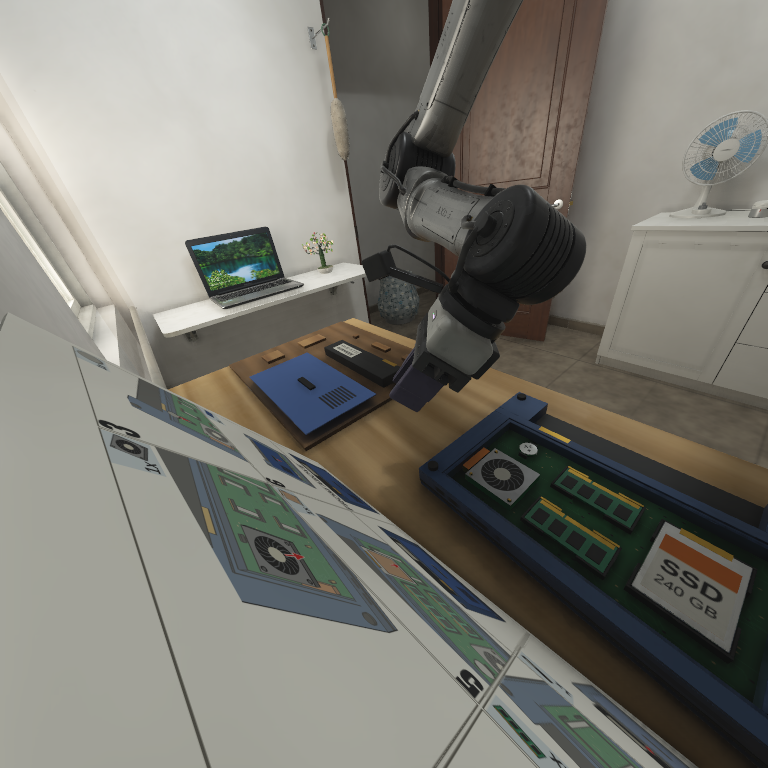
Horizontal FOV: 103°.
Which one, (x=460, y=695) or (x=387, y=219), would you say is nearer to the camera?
(x=460, y=695)

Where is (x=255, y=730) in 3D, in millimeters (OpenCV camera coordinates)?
(-20, 55, 47)

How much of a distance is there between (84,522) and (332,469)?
0.341m

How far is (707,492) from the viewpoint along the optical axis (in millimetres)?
299

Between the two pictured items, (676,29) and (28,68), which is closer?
(28,68)

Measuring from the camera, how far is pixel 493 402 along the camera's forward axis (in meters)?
0.473

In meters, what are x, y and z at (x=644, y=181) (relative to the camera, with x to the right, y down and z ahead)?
(1.504, -1.169, 1.739)

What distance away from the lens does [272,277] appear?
1.558m

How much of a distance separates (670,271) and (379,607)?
6.784 feet

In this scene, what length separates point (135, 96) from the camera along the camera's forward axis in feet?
3.634

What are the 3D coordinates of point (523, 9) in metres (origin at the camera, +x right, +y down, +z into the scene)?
(0.698, -1.873, 1.507)

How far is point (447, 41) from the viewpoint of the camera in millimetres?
352

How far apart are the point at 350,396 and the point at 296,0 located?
1879mm

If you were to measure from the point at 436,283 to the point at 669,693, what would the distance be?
0.341 metres

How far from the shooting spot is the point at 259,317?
166.9 centimetres

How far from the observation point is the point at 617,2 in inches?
60.75

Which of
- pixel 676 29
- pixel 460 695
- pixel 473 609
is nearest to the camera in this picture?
pixel 460 695

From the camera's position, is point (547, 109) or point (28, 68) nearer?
point (28, 68)

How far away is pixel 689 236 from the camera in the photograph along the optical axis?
4.525ft

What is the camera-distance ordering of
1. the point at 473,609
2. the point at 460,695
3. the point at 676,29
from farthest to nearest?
the point at 676,29, the point at 473,609, the point at 460,695

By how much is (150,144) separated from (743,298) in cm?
256.7

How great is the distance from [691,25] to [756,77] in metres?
0.388

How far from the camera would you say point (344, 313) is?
200.8cm
